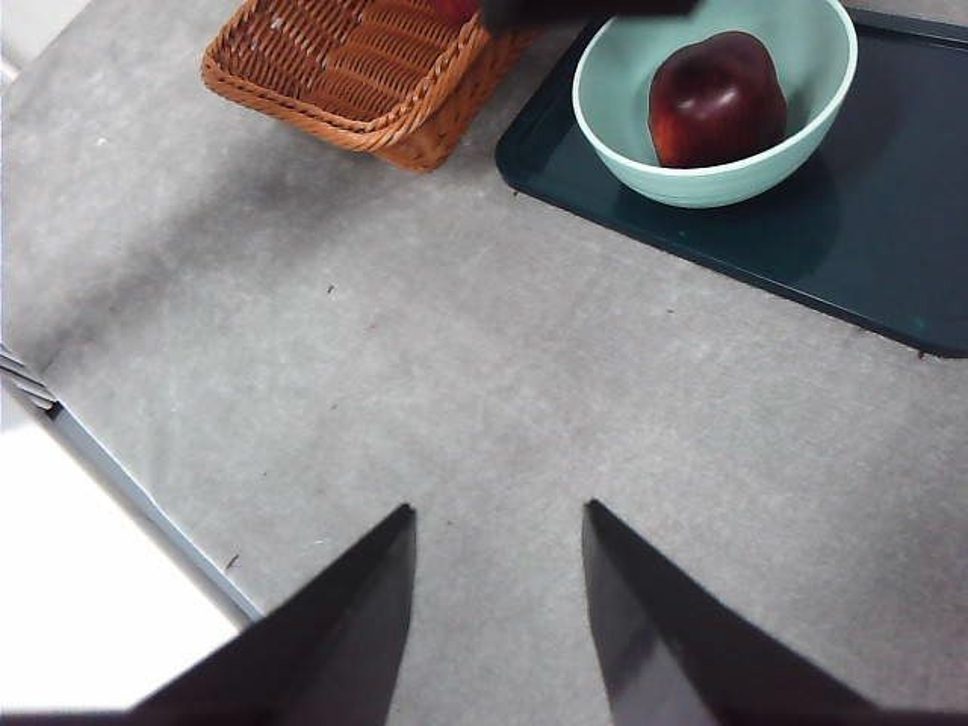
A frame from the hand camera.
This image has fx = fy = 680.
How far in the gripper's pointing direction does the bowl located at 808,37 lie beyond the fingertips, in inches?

9.3 inches.

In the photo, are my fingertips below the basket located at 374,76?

Yes.

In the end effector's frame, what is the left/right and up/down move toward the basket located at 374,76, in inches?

Left 3.2 inches, then up 3.3 inches.

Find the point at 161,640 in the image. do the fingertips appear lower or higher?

Higher.

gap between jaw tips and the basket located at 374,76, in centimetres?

41.3 centimetres.

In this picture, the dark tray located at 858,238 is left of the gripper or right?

Right.

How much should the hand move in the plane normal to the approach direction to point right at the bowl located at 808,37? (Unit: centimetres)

Right 14.1 centimetres, then up 9.7 centimetres.

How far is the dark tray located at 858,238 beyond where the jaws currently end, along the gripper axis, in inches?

7.8 inches.

